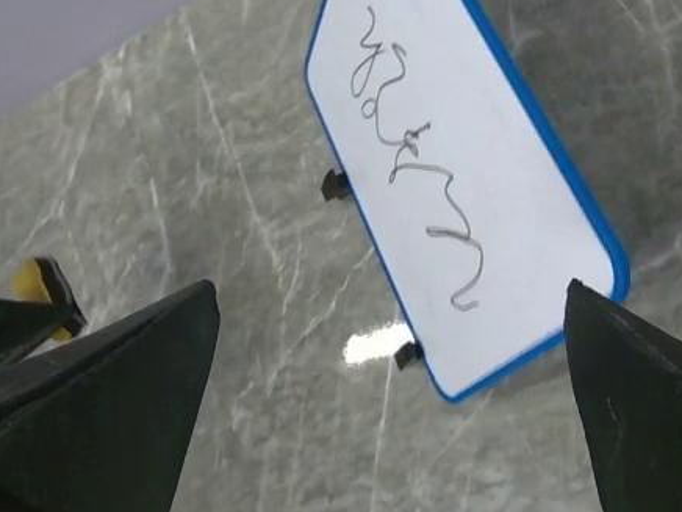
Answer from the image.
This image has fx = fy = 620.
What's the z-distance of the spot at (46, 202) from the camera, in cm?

73cm.

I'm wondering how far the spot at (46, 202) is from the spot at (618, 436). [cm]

73cm.

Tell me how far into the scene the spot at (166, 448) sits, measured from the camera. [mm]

125mm.

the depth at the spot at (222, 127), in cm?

59cm.

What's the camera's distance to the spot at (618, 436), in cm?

11cm.

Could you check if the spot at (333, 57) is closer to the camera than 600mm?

Yes.

